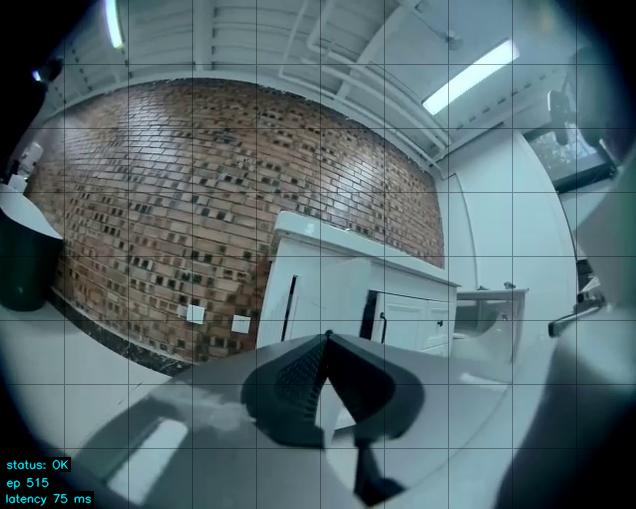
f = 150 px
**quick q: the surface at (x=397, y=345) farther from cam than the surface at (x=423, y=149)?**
No

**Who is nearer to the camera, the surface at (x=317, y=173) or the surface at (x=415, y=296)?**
The surface at (x=415, y=296)

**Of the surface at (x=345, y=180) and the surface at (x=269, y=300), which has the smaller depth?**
The surface at (x=269, y=300)

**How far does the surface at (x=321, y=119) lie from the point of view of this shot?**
43.9 inches

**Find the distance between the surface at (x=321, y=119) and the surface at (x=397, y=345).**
69.0 inches

